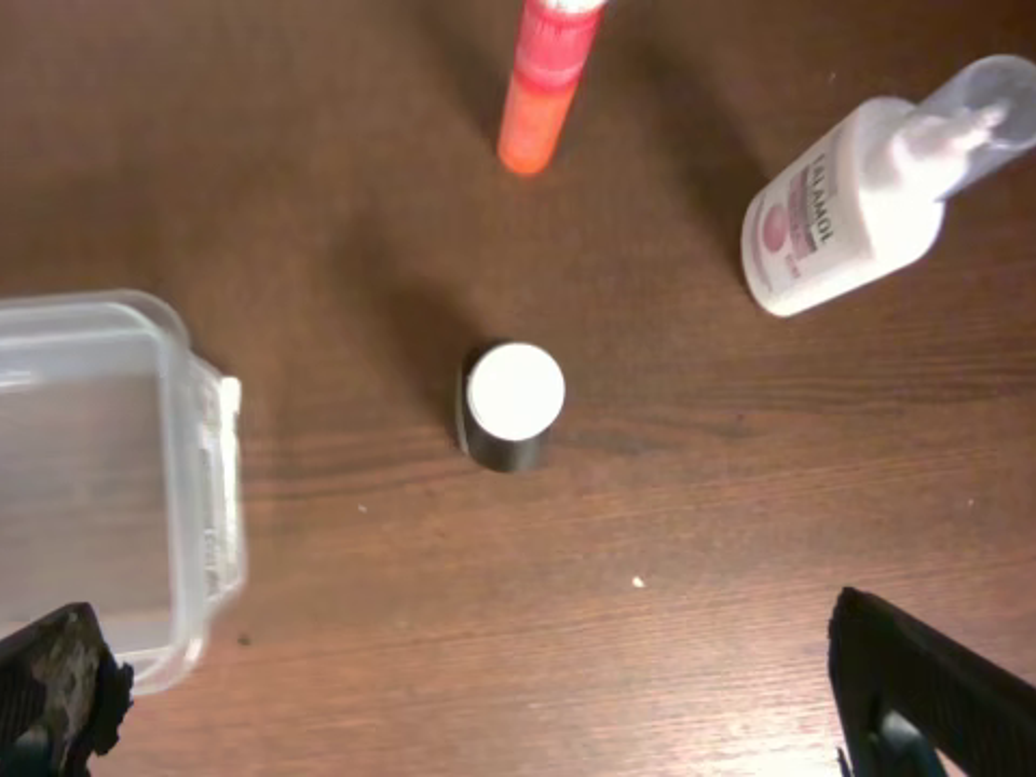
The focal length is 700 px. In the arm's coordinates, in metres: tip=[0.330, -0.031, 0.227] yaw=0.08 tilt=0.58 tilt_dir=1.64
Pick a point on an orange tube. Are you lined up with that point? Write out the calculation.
Orange tube: at (557, 33)
Where the gripper would land: (436, 537)
Offset right in the picture ≈ 0.041 m
Offset up in the picture ≈ 0.177 m
Picture right, in the arm's axes = (cos(yaw), sin(yaw)) = (cos(0.08), sin(0.08)) = (0.997, 0.080)
Picture up, in the arm's axes = (-sin(yaw), cos(yaw)) = (-0.080, 0.997)
Move = offset right × picture right + offset up × picture up = 0.041 × (0.997, 0.080) + 0.177 × (-0.080, 0.997) = (0.027, 0.180) m
Goal = tip + move = (0.330, -0.031) + (0.027, 0.180) = (0.357, 0.149) m
Length of the move = √(0.027² + 0.180²) = 0.182 m
Lined up (within 0.02 m)? 0.182 ≥ 0.02, so no
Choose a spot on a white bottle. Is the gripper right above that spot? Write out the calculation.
White bottle: at (844, 216)
Where the gripper would land: (436, 537)
Offset right in the picture ≈ 0.151 m
Offset up in the picture ≈ 0.121 m
Picture right, in the arm's axes = (cos(yaw), sin(yaw)) = (cos(0.08), sin(0.08)) = (0.997, 0.080)
Picture up, in the arm's axes = (-sin(yaw), cos(yaw)) = (-0.080, 0.997)
Move = offset right × picture right + offset up × picture up = 0.151 × (0.997, 0.080) + 0.121 × (-0.080, 0.997) = (0.141, 0.133) m
Goal = tip + move = (0.330, -0.031) + (0.141, 0.133) = (0.471, 0.102) m
Length of the move = √(0.141² + 0.133²) = 0.194 m
Lined up (within 0.02 m)? 0.194 ≥ 0.02, so no
